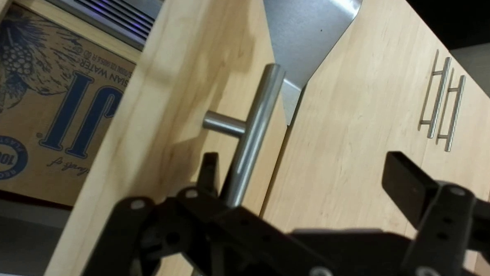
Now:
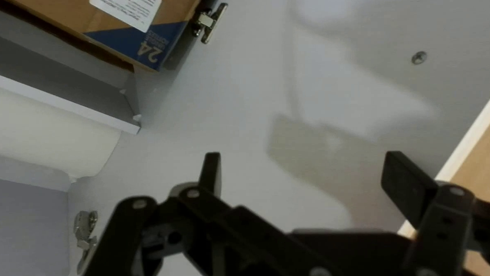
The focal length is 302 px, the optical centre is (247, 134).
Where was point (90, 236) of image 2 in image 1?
out of view
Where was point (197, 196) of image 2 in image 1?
on the gripper
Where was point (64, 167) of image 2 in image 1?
out of view
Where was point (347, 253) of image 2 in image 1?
on the gripper
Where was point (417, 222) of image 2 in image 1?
on the gripper
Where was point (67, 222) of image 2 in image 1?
out of view
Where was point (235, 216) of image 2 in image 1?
on the gripper
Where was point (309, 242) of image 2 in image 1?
on the gripper
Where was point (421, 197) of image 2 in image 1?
on the gripper
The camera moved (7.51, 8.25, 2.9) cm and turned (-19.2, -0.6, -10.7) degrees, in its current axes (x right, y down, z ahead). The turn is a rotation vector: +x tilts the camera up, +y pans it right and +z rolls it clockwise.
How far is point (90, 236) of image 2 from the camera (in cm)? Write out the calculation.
Same point in image 1: out of view, so can't triangulate
Estimated depth ≈ 49.5 cm
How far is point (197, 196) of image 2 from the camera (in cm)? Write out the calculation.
Same point in image 1: it moves with the camera, so can't triangulate
Estimated depth ≈ 11.4 cm
